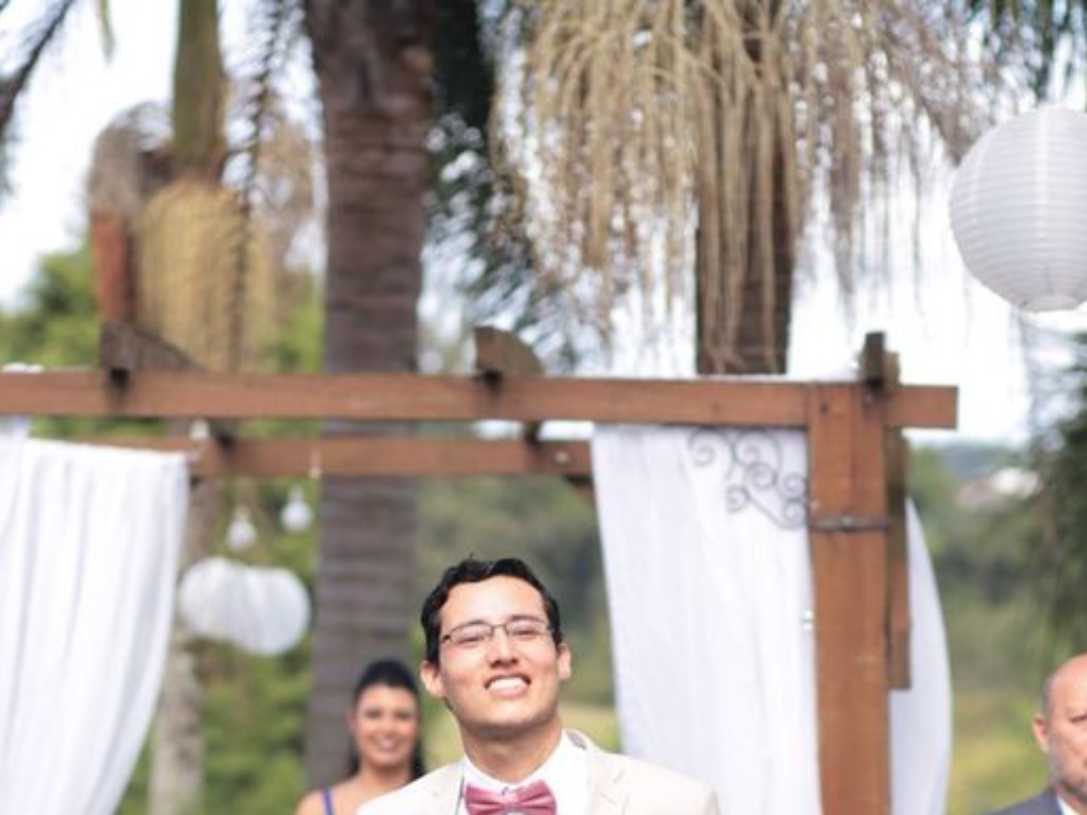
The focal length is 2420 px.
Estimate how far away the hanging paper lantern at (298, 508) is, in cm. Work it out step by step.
Edge pixels: (296, 485), (296, 532)
True size ≈ 25.1 cm
Apparent size = 532 - 485 = 47 px
Distance from the camera = focal length * true size / apparent size = 2420 * 25.1 / 47 = 1292.4 cm
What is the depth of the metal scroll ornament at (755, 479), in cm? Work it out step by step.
Edge pixels: (692, 461), (805, 461)
True size ≈ 25.5 cm
Apparent size = 805 - 692 = 113 px
Distance from the camera = focal length * true size / apparent size = 2420 * 25.5 / 113 = 546.1 cm
